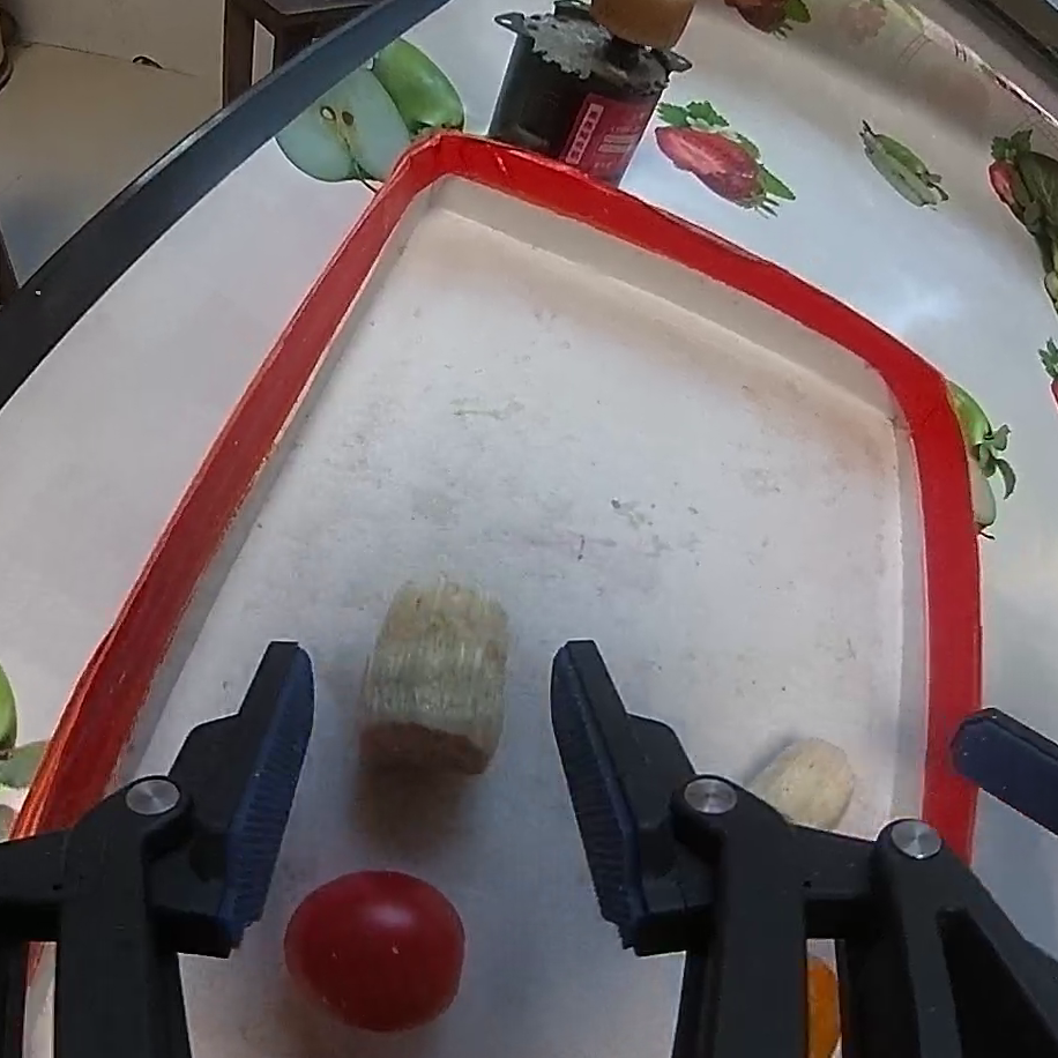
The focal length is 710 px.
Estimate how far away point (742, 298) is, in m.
0.220
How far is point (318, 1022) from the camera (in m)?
0.112
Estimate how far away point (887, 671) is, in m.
0.178
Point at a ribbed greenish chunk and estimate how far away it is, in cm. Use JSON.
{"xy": [437, 692], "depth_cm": 12.8}
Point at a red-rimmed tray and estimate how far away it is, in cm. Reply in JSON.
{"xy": [946, 554], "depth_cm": 18.3}
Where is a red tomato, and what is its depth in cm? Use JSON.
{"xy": [373, 950], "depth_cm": 10.0}
